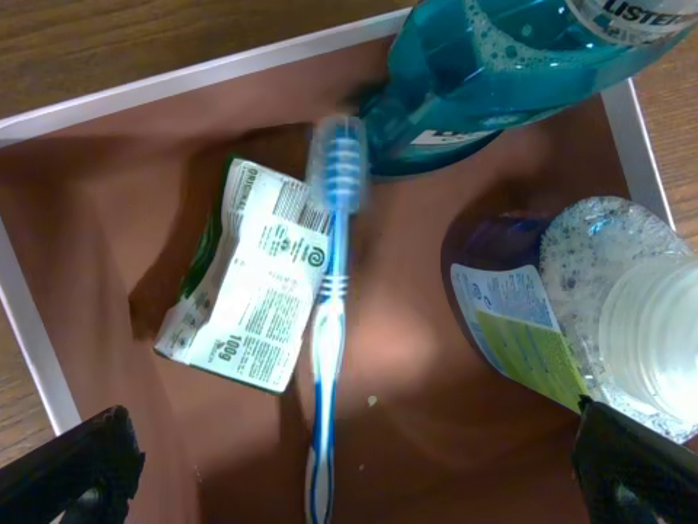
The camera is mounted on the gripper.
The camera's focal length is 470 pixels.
How much is the distance from the green-white packet @ 250,277 to the teal mouthwash bottle @ 519,73?
Just about 125 mm.
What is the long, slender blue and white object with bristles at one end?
The object is a toothbrush.
Estimate the distance from the camera to the green-white packet @ 250,277.
It's about 189 mm away.
What's the depth to the spot at 496,243?
Maybe 182 mm.
i need the depth for the spot at 19,277
About 128 mm.
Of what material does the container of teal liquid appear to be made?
It appears to be made of transparent plastic.
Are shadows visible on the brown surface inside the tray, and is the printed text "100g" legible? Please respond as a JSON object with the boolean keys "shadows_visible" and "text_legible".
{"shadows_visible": true, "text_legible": true}
